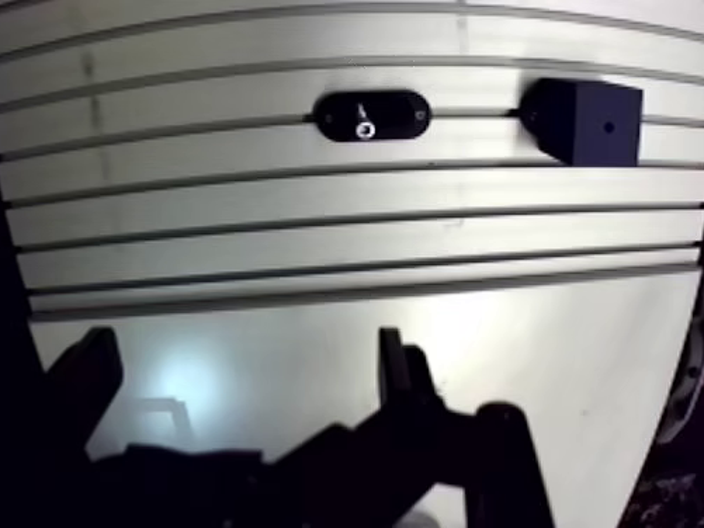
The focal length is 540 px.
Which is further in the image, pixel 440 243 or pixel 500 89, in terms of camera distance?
pixel 440 243

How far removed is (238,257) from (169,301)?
88mm

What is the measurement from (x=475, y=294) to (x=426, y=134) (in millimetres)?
173

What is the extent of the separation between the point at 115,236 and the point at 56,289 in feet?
0.319

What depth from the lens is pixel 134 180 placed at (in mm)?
479

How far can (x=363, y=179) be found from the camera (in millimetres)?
504

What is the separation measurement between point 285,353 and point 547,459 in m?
0.391

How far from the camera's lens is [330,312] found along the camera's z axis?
54.0 centimetres

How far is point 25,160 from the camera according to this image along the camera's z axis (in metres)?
0.456

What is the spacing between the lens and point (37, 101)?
44.0 cm

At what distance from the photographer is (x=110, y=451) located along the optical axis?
58.2 cm

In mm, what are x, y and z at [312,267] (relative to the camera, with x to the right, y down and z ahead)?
(-39, 3, 537)

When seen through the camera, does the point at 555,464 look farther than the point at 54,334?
Yes

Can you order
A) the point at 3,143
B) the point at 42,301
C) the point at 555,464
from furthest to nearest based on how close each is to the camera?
the point at 555,464, the point at 42,301, the point at 3,143

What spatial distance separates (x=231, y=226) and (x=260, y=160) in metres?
0.073

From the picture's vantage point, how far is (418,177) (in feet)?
1.668

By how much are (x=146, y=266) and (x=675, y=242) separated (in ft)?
1.967

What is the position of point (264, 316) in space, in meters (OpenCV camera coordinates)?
(-0.087, 0.053, 0.534)

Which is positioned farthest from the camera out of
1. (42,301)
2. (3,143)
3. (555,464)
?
(555,464)

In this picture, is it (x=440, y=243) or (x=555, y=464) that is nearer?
(x=440, y=243)

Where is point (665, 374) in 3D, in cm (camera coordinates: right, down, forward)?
(42.5, 14.6, 62.9)

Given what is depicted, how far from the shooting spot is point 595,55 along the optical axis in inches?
18.66

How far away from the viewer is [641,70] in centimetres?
49.0
